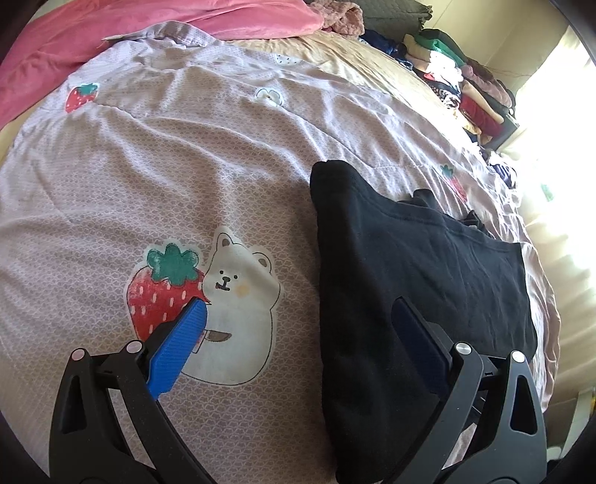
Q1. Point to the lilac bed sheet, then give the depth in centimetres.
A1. x=186, y=178, 14.4 cm

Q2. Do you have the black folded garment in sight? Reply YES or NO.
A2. YES

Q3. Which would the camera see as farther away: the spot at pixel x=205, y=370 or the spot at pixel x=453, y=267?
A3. The spot at pixel x=453, y=267 is farther.

